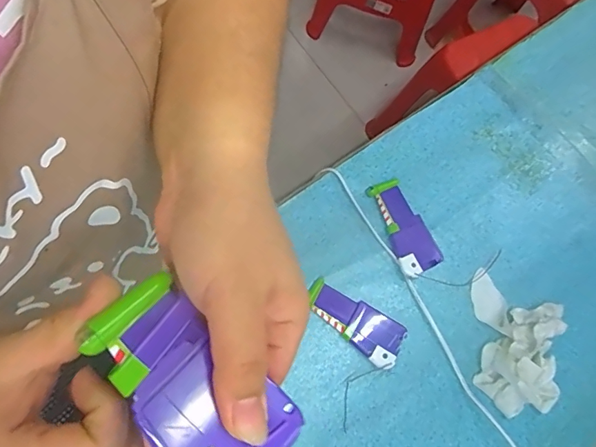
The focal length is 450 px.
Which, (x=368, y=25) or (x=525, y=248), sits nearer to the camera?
(x=525, y=248)

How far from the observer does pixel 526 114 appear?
0.604 metres

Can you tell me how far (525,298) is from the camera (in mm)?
531

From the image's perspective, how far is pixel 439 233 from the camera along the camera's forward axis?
549 mm

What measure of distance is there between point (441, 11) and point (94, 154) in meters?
1.672

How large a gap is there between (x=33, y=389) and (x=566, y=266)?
22.56 inches

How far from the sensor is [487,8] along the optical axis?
1545 mm

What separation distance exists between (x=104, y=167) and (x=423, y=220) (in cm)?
41.8

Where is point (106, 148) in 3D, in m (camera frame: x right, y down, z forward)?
(-0.088, -0.034, 0.205)

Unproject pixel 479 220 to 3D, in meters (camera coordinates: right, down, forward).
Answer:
(0.226, -0.004, 0.556)

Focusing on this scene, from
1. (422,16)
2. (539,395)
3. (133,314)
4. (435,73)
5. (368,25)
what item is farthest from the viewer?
(368,25)

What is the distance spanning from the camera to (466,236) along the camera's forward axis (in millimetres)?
550

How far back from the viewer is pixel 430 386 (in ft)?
1.631

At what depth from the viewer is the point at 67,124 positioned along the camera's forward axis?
179mm

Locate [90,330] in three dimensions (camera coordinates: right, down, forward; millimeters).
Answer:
(-80, 41, 172)

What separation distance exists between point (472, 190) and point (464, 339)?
0.606ft

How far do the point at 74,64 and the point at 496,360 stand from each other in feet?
1.598

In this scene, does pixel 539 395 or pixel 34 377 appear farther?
pixel 539 395

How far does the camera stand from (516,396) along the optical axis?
1.575ft

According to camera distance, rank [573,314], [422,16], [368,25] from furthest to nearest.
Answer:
[368,25] → [422,16] → [573,314]

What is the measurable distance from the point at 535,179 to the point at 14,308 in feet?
1.895

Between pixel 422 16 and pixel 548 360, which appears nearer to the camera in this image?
pixel 548 360

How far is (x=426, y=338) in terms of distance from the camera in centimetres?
51.0
